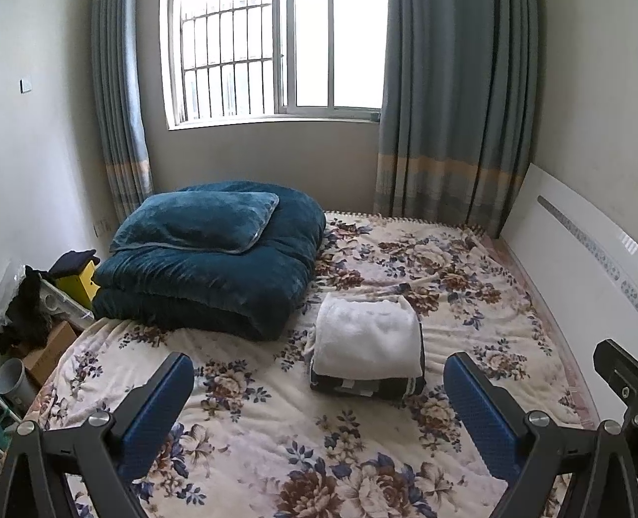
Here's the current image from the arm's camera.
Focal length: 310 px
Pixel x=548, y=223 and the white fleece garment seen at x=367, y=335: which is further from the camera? pixel x=548, y=223
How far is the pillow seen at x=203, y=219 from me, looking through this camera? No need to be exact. 1.02 metres
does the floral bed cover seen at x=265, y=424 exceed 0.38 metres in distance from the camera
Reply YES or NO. YES
